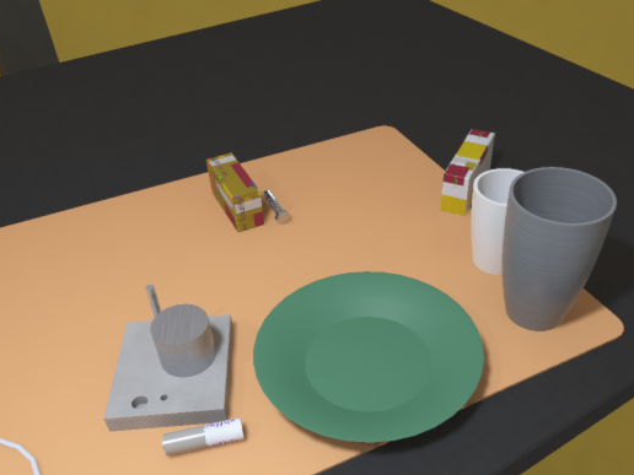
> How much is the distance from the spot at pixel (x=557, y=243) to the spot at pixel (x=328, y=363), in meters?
0.18
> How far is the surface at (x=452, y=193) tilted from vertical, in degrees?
0
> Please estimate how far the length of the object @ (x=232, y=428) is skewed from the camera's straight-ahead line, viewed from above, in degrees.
80
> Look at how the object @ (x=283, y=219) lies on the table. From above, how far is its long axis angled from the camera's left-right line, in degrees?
68
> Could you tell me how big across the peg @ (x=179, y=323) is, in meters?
0.04
